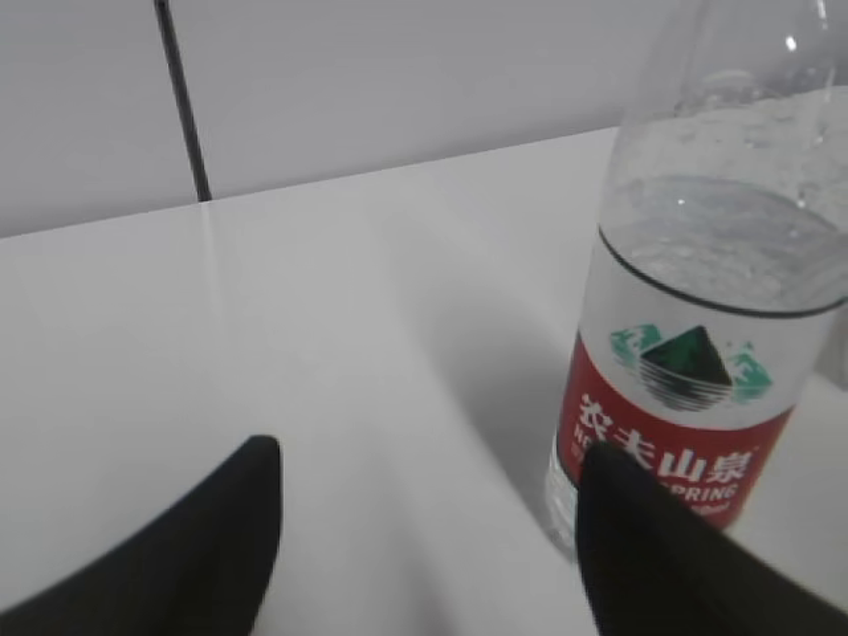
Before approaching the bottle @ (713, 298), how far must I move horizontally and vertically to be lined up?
6cm to the right, 2cm up.

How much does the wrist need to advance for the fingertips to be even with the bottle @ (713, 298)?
Approximately 4cm.

